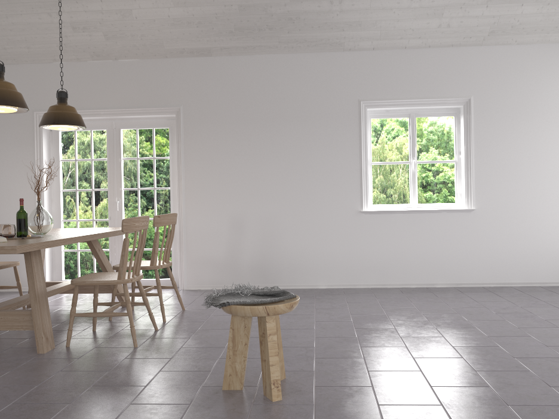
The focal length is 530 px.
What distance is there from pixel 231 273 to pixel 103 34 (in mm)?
2979

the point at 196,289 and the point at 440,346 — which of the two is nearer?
the point at 440,346

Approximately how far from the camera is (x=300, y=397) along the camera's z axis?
8.75 feet

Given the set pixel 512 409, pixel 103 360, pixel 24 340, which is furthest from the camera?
pixel 24 340

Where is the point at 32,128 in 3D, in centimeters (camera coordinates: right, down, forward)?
(-286, -94, 614)

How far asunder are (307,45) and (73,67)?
106 inches

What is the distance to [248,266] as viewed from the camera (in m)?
5.99

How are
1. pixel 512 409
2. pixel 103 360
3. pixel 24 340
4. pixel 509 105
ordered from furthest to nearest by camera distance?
pixel 509 105, pixel 24 340, pixel 103 360, pixel 512 409

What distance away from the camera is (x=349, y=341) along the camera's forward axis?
3706 millimetres

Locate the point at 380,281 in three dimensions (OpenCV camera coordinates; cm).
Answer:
(113, 80, 590)

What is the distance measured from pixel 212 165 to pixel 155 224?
169 cm

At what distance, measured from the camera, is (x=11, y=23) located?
5.67 metres

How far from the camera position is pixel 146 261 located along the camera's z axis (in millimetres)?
4884

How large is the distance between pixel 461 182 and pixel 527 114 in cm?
100

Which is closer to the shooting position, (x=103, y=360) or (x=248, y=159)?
(x=103, y=360)

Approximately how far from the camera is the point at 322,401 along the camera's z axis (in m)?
2.60

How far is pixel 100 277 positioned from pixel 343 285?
288cm

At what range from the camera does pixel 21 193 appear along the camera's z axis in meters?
6.16

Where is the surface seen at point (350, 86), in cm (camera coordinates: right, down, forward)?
(79, -137, 588)

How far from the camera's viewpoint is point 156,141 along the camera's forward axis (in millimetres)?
6256

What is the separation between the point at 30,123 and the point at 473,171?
16.6 ft

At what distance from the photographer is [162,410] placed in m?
2.54

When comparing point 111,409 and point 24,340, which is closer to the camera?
point 111,409
